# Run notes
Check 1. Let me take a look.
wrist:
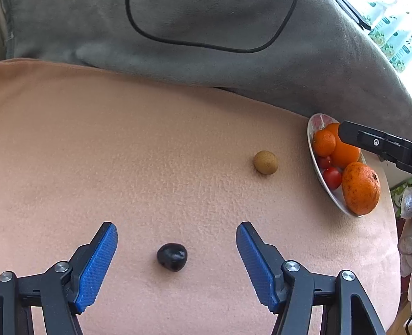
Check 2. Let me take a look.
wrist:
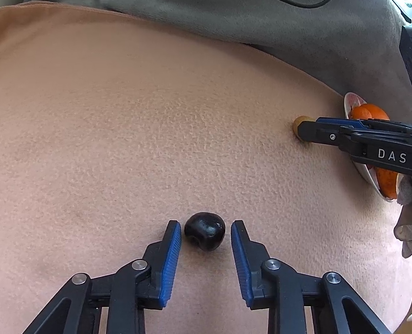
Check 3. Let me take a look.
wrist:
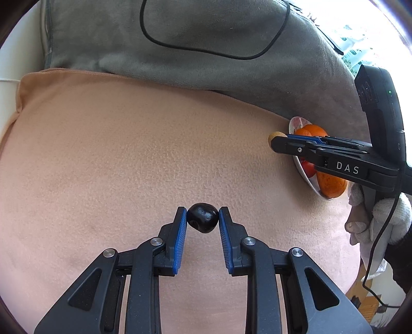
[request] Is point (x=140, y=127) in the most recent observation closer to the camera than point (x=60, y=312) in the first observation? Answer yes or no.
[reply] No
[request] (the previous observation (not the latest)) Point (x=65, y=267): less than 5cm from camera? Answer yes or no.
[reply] No
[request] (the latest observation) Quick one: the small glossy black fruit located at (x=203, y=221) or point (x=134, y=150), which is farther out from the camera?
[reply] Point (x=134, y=150)
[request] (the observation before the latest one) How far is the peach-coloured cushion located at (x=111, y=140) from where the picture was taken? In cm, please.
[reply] 12.7cm
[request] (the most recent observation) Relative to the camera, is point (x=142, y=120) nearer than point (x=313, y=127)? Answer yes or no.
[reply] Yes
